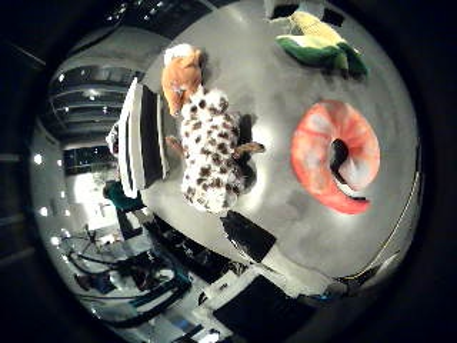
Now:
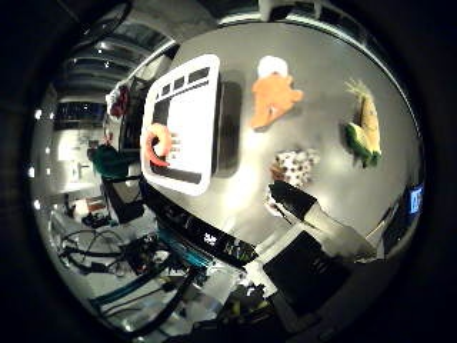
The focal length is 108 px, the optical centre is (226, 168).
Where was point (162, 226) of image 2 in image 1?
[154, 241]
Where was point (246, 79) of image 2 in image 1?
hidden
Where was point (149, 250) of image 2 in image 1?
[153, 268]
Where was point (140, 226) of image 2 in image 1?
[137, 243]
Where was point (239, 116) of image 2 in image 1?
hidden
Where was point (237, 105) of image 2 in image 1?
hidden
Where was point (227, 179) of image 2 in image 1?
[179, 179]
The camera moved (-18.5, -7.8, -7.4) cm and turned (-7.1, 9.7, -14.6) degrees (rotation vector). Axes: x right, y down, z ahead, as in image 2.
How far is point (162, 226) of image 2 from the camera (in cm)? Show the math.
Same point in image 1: (154, 241)
Lens distortion: too large to triangulate
Depth ≈ 44.2 cm
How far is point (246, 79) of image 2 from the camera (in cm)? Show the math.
Same point in image 1: hidden, so can't triangulate
Depth ≈ 28.0 cm
